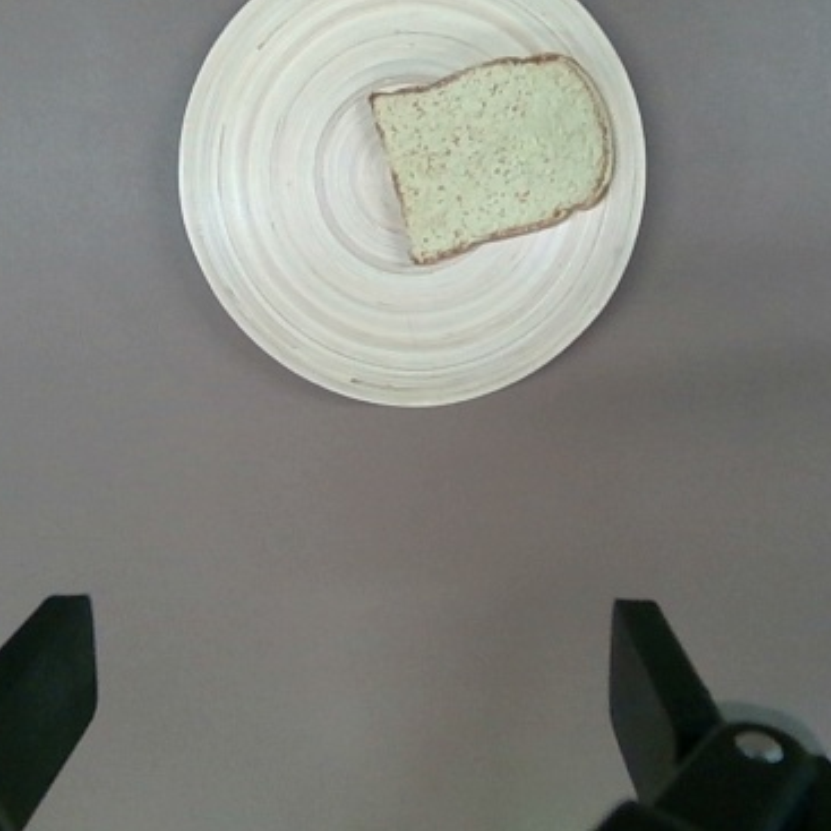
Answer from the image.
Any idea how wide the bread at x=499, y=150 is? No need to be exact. That'd be about 14 centimeters.
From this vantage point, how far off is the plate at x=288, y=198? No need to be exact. Approximately 60 centimeters.
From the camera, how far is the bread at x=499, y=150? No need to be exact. Roughly 56 centimeters from the viewpoint.
